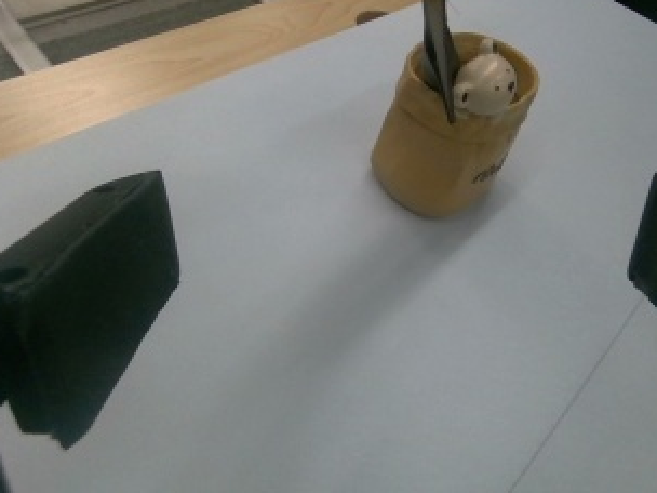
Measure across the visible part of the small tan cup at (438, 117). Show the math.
Real size ~ 6.7 cm
Edges: (396, 96), (506, 151)
Apparent size = sqrt((506 - 396)**2 + (151 - 96)**2) = 123 px
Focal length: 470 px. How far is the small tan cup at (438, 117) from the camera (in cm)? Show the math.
Distance from the camera = focal length * real size / apparent size = 470 * 6.7 / 123 = 25.6 cm
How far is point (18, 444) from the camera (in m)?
0.179
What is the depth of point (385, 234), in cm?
27.0
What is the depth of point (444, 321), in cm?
24.2
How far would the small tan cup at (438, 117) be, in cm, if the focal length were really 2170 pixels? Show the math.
Distance from the camera = focal length * real size / apparent size = 2170 * 6.7 / 123 = 118.2 cm
